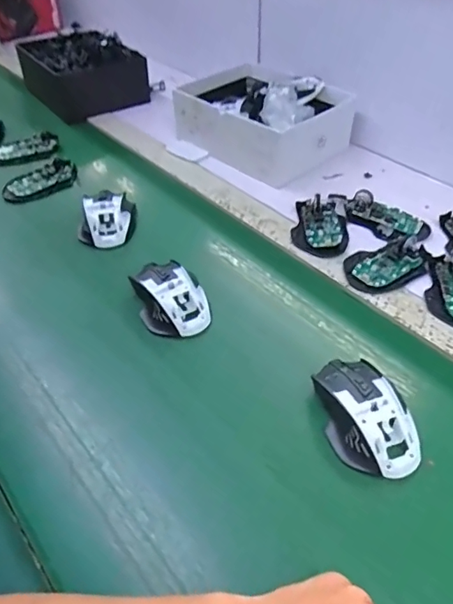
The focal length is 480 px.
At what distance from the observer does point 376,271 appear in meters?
0.571

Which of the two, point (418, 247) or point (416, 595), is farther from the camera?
point (418, 247)

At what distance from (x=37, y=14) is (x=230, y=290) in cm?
109.9

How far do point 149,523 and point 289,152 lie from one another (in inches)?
21.38

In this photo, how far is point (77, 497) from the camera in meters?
0.384

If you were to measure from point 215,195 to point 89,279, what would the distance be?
0.239 meters

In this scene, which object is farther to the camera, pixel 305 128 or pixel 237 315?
pixel 305 128

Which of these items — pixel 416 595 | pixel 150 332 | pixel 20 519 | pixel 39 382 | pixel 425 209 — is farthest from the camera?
pixel 425 209

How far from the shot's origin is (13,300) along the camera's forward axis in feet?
1.827

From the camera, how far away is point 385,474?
393 millimetres

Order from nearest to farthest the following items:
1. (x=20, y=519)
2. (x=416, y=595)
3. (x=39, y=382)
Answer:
(x=416, y=595) < (x=20, y=519) < (x=39, y=382)

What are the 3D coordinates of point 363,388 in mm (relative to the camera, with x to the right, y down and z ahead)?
(120, 76, 418)

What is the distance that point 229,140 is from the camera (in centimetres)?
76.5

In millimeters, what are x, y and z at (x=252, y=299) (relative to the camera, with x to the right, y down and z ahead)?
(29, -3, 546)

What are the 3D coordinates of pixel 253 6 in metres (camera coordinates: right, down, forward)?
(0.096, -1.046, 1.690)

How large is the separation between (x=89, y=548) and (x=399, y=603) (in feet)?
0.752

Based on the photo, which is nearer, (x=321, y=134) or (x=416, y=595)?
(x=416, y=595)

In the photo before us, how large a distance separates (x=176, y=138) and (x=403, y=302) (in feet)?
1.619

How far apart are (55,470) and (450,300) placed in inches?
17.26

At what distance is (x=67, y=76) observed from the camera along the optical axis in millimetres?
849

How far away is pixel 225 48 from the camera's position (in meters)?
1.774

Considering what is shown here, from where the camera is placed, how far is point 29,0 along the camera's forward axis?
1.204m

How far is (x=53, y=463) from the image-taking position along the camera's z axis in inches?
15.87
